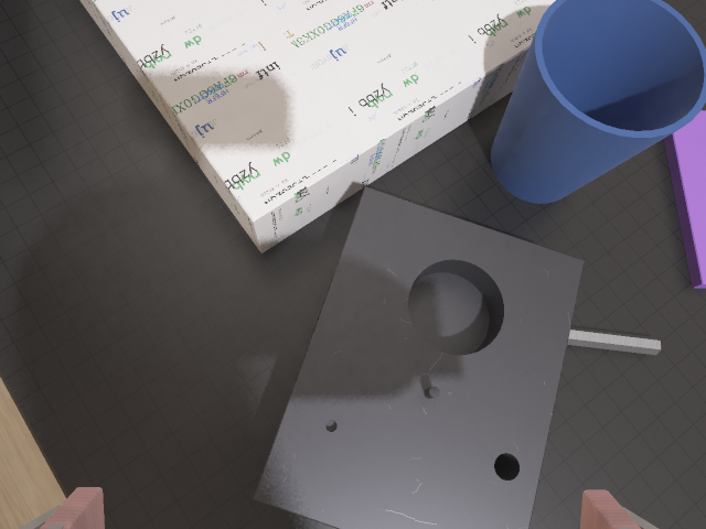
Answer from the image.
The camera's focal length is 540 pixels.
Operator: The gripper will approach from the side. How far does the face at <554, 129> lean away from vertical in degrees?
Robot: around 7°
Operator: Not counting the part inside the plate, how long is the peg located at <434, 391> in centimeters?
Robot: around 1.0 cm
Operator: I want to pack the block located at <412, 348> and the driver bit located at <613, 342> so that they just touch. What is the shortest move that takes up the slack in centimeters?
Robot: around 0.6 cm
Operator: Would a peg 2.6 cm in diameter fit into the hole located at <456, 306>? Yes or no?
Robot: yes
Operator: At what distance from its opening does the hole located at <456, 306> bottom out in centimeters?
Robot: around 2.1 cm
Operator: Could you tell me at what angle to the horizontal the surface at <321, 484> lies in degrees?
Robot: around 0°
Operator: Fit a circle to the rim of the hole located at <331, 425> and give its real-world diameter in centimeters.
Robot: around 0.5 cm
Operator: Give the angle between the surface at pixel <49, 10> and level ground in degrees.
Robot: around 0°
